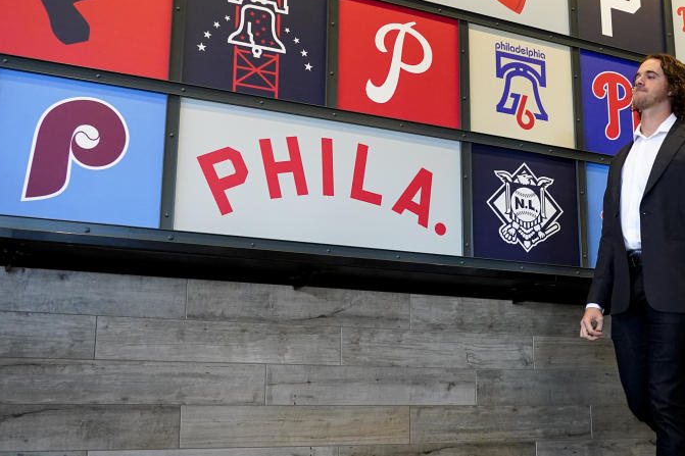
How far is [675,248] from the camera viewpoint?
6.63 feet

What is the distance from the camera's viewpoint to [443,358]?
2516mm

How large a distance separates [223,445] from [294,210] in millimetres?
737

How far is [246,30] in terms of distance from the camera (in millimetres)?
2396

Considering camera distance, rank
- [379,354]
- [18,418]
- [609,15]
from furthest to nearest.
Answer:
[609,15], [379,354], [18,418]

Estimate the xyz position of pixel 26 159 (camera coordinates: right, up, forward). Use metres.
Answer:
(-0.85, 0.18, 2.08)

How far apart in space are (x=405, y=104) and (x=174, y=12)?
0.79 m

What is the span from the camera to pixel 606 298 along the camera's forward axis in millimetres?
2212

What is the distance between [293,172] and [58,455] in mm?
1046

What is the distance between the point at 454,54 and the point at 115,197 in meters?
1.29

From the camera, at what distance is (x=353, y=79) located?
2490 millimetres

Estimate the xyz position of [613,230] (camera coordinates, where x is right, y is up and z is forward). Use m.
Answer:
(0.82, -0.01, 2.21)

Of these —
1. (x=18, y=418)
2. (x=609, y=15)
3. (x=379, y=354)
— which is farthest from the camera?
(x=609, y=15)

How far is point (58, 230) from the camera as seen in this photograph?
2.04 meters

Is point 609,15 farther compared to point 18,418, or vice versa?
point 609,15

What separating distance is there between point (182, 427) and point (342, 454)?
19.9 inches

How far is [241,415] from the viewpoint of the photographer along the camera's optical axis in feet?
7.29

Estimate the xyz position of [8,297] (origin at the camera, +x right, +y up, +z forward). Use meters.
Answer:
(-0.92, -0.19, 2.10)

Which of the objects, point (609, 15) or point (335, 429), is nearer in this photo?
point (335, 429)

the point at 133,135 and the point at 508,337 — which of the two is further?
the point at 508,337

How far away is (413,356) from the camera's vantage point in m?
2.48

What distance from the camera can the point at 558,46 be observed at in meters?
2.86

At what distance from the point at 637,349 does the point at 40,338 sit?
5.54ft
